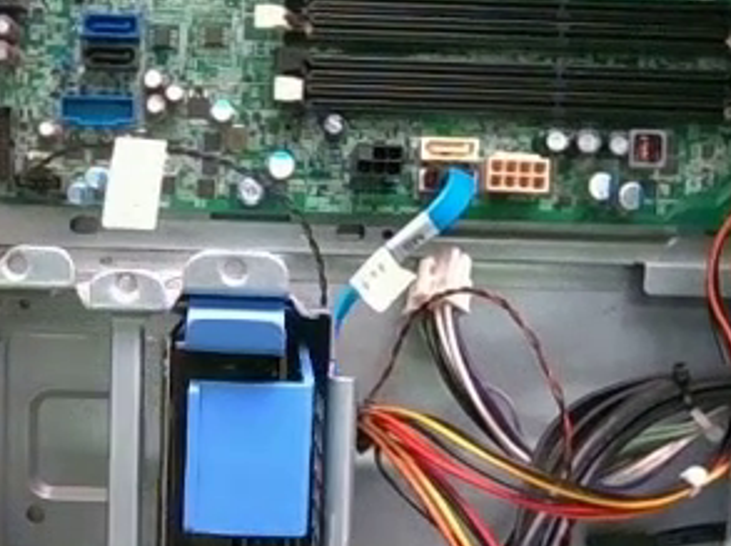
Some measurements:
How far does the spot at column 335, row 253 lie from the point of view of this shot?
31.7cm.
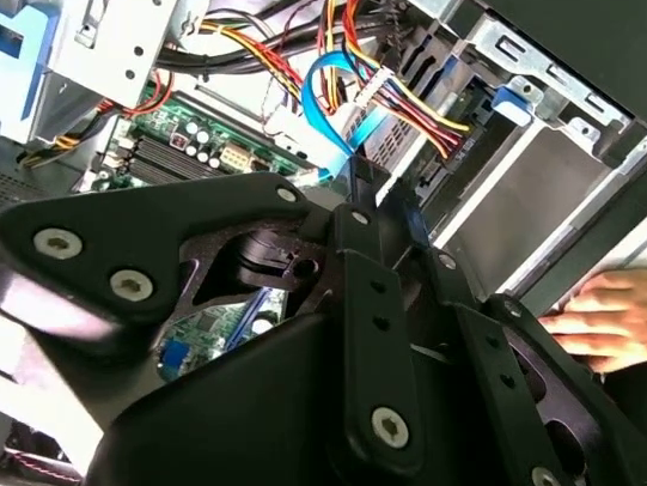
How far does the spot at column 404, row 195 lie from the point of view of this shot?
15.3cm.
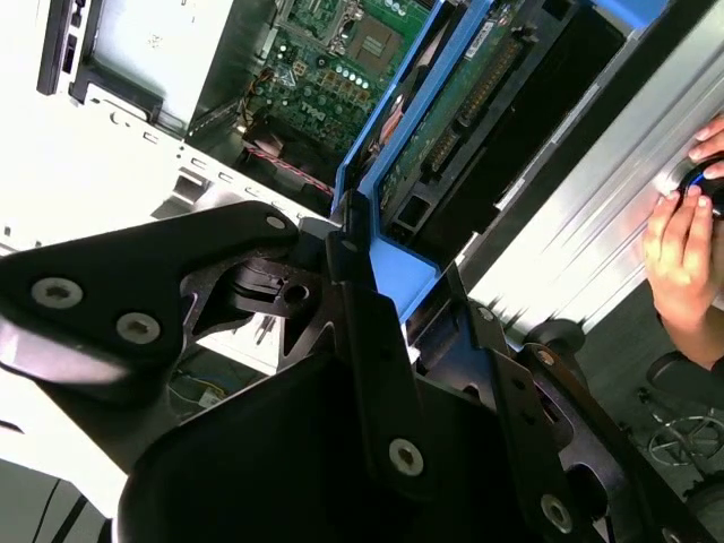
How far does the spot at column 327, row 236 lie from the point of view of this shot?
12.0cm.
